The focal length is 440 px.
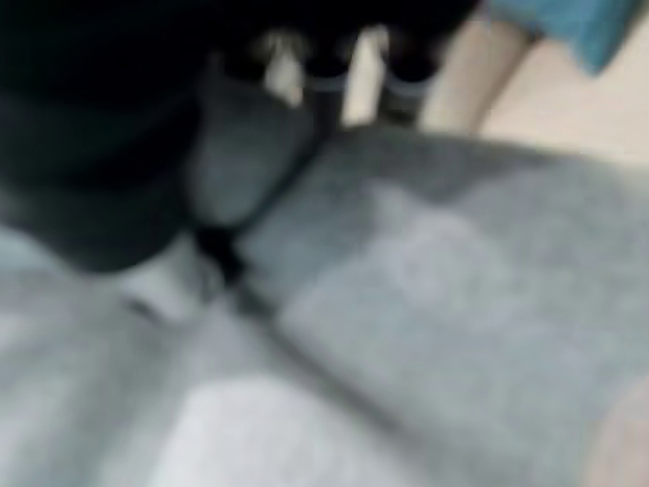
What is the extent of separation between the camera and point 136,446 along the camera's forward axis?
86 millimetres

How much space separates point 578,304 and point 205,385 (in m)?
0.069

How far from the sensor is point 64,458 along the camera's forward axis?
0.280 feet

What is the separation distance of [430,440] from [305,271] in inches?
1.49

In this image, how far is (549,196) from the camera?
85mm

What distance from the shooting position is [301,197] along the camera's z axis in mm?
92

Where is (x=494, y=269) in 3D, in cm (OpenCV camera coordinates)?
(3.1, 0.5, 8.2)

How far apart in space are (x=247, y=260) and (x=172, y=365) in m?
0.027

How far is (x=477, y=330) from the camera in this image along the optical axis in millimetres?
82

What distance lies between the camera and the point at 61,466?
8.5cm

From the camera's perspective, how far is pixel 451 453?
7.6cm

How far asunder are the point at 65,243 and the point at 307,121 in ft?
0.173

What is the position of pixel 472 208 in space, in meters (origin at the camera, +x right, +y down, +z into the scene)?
(0.028, -0.007, 0.086)

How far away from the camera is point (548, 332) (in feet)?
0.258

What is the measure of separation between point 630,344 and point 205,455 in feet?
0.248

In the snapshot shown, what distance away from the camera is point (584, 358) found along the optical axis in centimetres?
7.7

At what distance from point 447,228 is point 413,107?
0.041 metres

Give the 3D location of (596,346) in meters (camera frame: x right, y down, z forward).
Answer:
(0.045, 0.017, 0.077)
